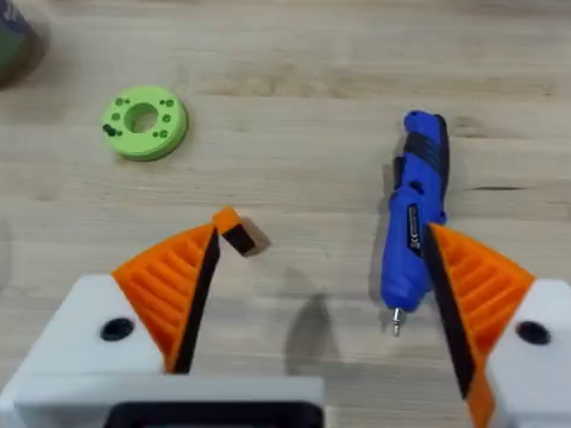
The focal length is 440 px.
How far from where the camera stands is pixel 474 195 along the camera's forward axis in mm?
441

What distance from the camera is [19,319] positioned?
45.5cm

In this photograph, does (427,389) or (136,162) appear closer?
(427,389)

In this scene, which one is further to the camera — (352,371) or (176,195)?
(176,195)

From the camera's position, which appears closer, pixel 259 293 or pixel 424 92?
pixel 259 293

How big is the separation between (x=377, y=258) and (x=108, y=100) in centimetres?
36.0

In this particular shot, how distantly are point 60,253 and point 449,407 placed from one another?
0.414 meters

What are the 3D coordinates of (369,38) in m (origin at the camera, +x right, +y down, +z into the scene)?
(0.100, -0.210, 0.512)

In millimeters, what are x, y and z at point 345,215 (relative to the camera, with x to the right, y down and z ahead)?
(63, 2, 450)

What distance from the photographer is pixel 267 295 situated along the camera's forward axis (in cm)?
43.5

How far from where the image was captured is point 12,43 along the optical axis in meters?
0.518

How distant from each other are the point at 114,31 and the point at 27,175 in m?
0.206

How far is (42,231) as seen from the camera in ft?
1.579

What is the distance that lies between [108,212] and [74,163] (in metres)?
0.076

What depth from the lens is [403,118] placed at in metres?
0.477

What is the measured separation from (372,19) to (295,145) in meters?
0.191

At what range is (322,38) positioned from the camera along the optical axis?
51.9 cm

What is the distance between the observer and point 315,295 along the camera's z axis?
43.0cm

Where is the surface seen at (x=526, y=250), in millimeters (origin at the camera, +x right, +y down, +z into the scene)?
(240, 36, 420)

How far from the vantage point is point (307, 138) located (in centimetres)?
48.1

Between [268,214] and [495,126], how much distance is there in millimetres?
266
